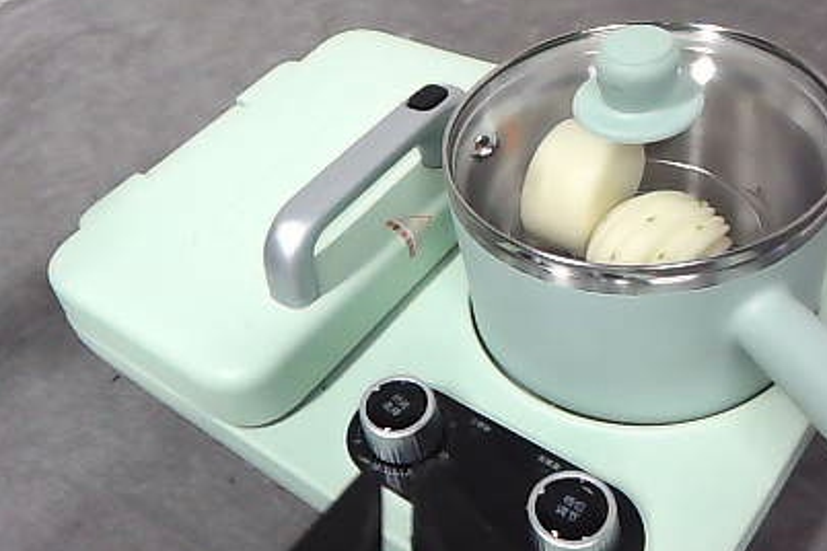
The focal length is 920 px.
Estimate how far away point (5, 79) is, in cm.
79.7
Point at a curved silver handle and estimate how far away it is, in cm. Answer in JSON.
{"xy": [414, 124], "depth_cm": 43.6}
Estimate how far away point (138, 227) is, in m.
0.478
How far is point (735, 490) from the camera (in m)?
0.357
